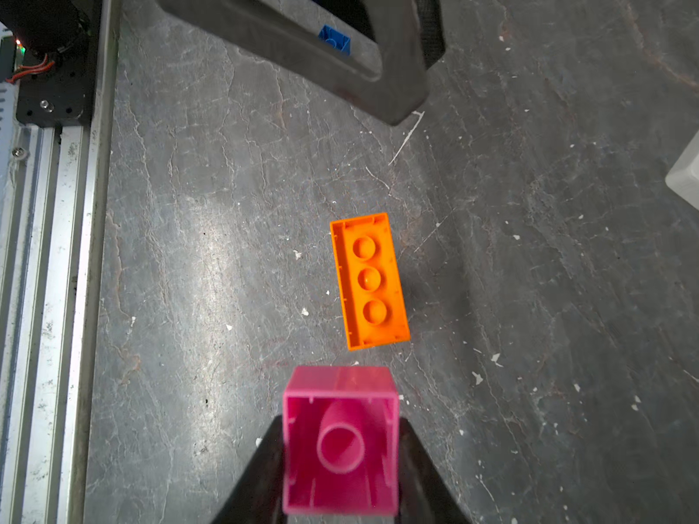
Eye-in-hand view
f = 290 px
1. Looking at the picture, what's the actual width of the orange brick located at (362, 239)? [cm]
About 3.2 centimetres.
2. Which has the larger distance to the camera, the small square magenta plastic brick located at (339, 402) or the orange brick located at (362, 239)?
The orange brick.
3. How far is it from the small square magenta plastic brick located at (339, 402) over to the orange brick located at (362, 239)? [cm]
About 9.0 centimetres.
